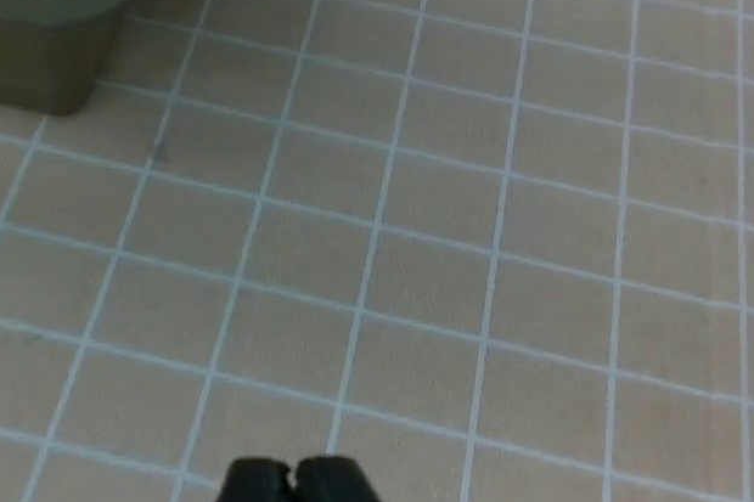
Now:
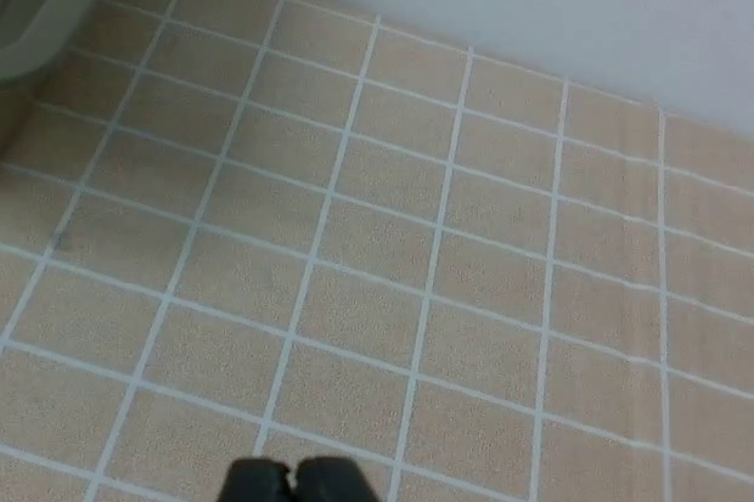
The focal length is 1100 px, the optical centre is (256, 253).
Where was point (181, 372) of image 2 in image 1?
[279, 269]
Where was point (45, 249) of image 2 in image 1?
[146, 162]
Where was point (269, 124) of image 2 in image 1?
[346, 14]
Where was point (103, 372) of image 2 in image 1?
[209, 274]
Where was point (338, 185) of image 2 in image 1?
[417, 70]
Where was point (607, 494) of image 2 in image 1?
[684, 353]
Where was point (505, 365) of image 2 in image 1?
[584, 236]
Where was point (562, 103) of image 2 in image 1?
out of view
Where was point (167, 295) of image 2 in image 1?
[260, 196]
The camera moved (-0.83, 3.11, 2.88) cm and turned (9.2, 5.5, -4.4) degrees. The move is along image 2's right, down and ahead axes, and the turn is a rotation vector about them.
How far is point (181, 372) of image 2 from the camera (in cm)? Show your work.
In image 1: (279, 269)
Lens distortion: small
Without the rotation = (279, 269) rotated by (-9.2, -5.5, 4.4) degrees = (164, 446)
Disparity in y = 446 - 372 = 74 px
Pixels from centre = 446 - 253 = 193 px
Depth = (focal length * move down - pixels from centre * move ahead) / disparity = (1100 * 3.11 - 193 * 2.88) / 74 = (3421 - 555.84) / 74 = 2865.16 / 74 = 38.7 cm
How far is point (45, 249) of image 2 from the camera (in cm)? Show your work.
In image 1: (146, 162)
Lens distortion: small
Without the rotation = (146, 162) rotated by (-9.2, -5.5, 4.4) degrees = (39, 327)
Disparity in y = 327 - 249 = 78 px
Pixels from centre = 327 - 253 = 74 px
Depth = (focal length * move down - pixels from centre * move ahead) / disparity = (1100 * 3.11 - 74 * 2.88) / 78 = (3421 - 213.12) / 78 = 3207.88 / 78 = 41.1 cm
